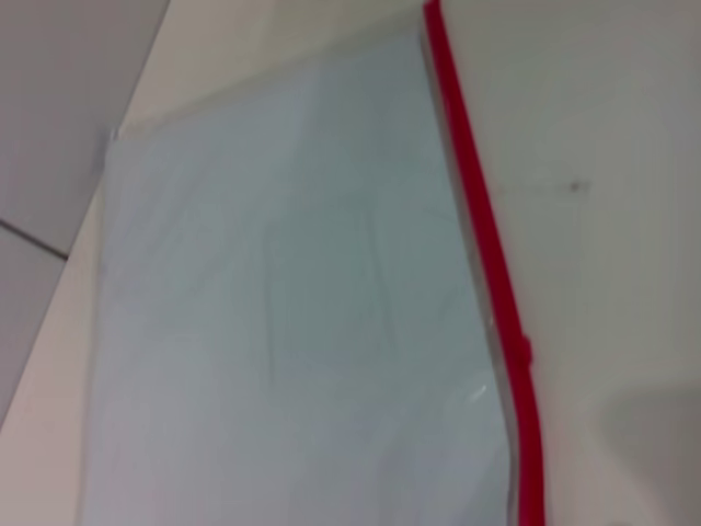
From where the camera stands, is pixel (517, 342) or pixel (96, 244) closer? -> pixel (517, 342)
closer one? pixel (456, 433) / pixel (313, 119) -> pixel (456, 433)
From this vantage point, how far off is pixel (592, 343)? Roughly is fine. -> about 10 inches
Camera-to-pixel (181, 378) range? Roughly is fine. -> about 13 inches
